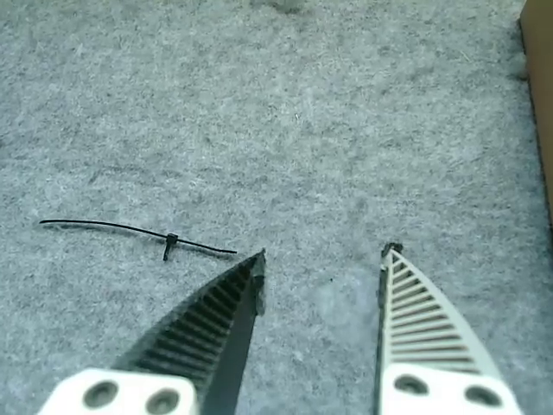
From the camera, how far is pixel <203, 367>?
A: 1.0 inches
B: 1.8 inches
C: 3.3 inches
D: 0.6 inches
C

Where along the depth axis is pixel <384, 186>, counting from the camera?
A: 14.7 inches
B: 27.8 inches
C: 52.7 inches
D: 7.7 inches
D

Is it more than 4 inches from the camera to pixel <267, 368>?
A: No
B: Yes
B

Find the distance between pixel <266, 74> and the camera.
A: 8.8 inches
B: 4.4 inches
A

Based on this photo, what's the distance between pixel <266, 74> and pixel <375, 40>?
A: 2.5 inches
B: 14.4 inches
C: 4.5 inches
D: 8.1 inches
A

